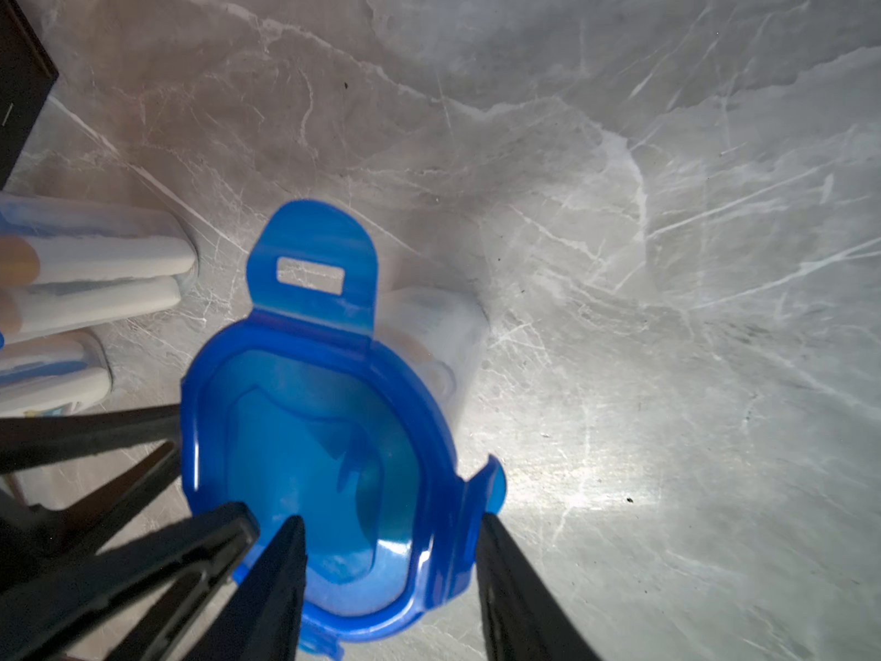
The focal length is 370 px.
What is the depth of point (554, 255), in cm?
20.0
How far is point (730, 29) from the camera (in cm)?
16.1
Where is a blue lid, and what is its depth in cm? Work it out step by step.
Position in the image: (315, 432)
Opposite edges: (248, 317), (420, 616)
Apparent size = sqrt((420 - 248)**2 + (616 - 317)**2) = 345 px
True size ~ 9.0 cm
Depth = focal length * true size / apparent size = 370 * 9.0 / 345 = 9.7 cm
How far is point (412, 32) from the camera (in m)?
0.208
